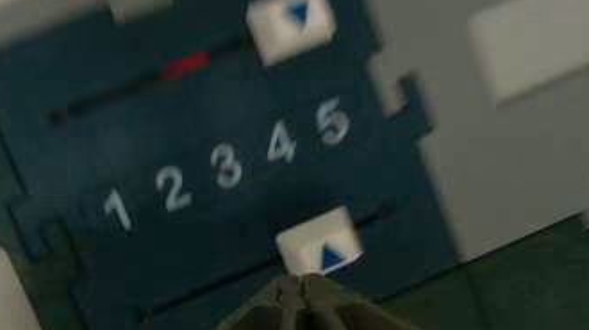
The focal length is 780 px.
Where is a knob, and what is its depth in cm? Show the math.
Pixel: (323, 243)
Endpoints: (282, 261), (356, 230)
Size in the image = √((356 - 282)² + (261 - 230)²) = 80 px
Real size ≈ 2.1 cm
Depth = focal length · real size / size in the image = 780 · 2.1 / 80 = 20.5 cm
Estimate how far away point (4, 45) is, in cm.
19.1
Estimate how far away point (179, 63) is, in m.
0.197
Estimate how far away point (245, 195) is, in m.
0.201
